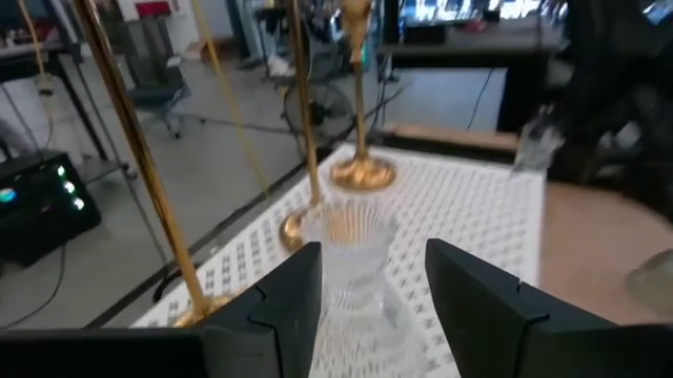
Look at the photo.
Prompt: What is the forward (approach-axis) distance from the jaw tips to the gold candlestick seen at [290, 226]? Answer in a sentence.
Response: The axial distance from the jaws to the gold candlestick seen at [290, 226] is 15.1 cm.

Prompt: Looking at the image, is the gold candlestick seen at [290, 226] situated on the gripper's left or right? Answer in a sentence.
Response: To bring the tool in line with the gold candlestick seen at [290, 226], nudge it left.

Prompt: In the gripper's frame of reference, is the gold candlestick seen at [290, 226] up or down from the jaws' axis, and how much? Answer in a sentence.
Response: The up/down offset of the gold candlestick seen at [290, 226] from the tool axis, in gripper coordinates, is 6.3 cm down.

